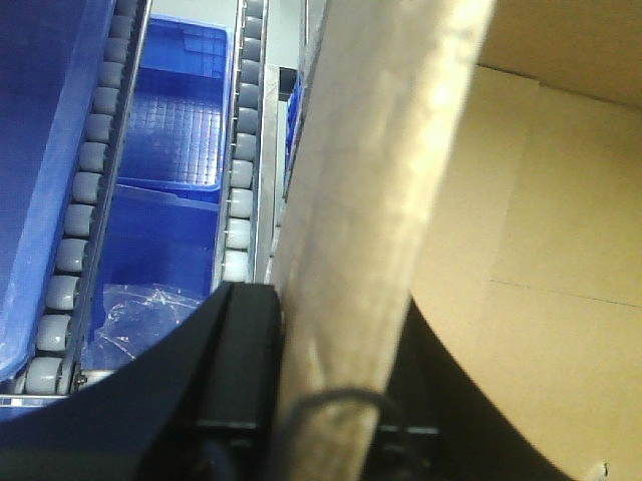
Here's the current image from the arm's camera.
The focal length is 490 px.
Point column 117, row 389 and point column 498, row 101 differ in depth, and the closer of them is point column 117, row 389.
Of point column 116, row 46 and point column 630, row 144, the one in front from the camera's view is point column 630, row 144.
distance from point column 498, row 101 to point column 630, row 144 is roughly 10.3 centimeters
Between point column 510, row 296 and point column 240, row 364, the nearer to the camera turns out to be point column 240, row 364.
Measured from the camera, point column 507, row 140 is 32.5 centimeters away.
